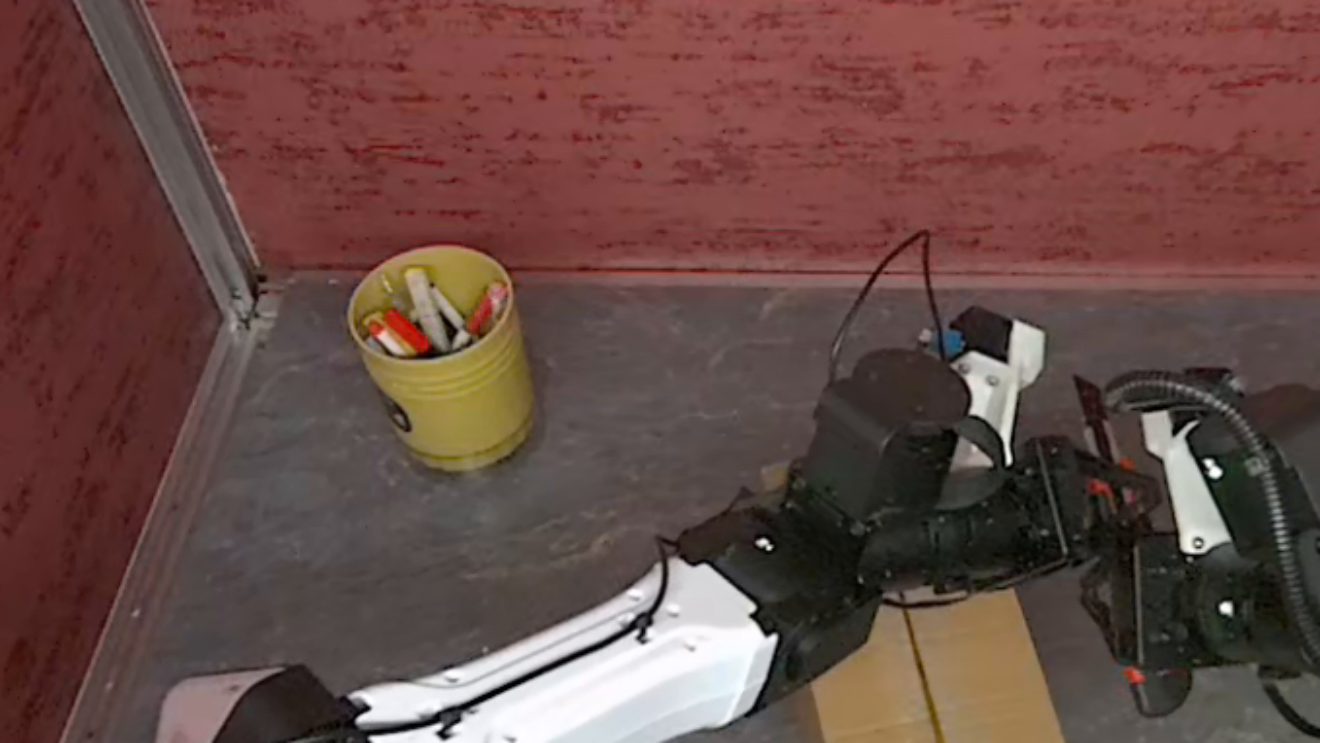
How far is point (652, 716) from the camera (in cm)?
57.1
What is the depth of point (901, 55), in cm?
107.6
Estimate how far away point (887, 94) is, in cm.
110.9
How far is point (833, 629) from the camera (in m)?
0.635
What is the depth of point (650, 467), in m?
1.108
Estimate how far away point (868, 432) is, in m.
0.626
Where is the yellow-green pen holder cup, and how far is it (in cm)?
(461, 397), 100.2 cm
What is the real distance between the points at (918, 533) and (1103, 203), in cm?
58.6
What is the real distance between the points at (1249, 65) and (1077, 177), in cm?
16.4
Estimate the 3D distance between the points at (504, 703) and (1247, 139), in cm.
83.6
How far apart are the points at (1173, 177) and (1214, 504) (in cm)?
61.7
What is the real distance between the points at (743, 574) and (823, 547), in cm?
4.9
